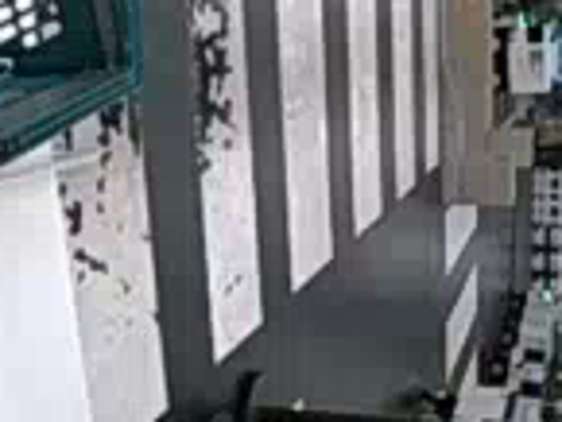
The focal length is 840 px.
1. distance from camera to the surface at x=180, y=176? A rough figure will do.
2.5 meters
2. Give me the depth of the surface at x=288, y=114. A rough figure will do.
3.3 meters
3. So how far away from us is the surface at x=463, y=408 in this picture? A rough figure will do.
6.0 meters
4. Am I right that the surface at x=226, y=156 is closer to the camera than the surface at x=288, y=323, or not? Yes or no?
yes
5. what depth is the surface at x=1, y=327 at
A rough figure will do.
0.6 meters
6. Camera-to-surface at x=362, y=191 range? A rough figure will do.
4.3 meters
